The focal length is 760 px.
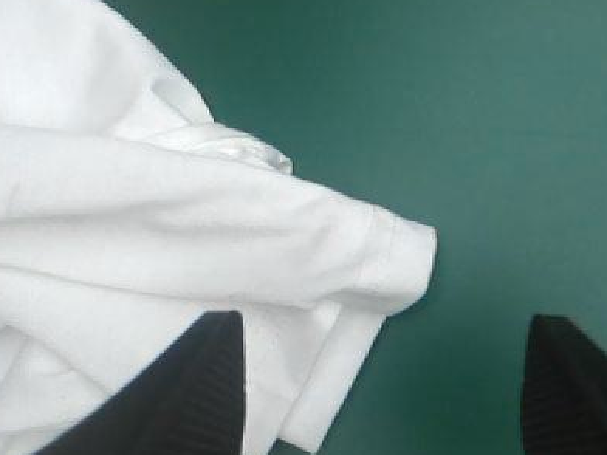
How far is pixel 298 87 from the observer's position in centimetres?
25.9

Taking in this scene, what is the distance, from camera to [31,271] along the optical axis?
0.832 feet

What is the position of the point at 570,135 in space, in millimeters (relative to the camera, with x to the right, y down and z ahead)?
(85, -29, 237)

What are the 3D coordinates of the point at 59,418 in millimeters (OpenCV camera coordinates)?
(-76, 60, 257)

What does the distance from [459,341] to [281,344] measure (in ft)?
0.185

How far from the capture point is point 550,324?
0.113m

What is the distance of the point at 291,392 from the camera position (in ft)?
0.811

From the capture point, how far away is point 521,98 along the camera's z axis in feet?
0.793

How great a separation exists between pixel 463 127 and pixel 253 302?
89mm

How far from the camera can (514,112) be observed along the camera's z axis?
0.793 ft

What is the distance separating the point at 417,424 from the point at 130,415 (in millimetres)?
165

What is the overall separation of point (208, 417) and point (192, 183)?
0.453 ft

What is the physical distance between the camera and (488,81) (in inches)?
9.63

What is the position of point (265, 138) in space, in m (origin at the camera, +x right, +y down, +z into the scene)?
(-0.013, -0.030, 0.259)

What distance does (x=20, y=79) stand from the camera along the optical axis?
0.274m

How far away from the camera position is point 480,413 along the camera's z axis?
0.236 meters

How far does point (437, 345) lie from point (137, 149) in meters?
0.111

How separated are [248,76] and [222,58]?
0.47 inches
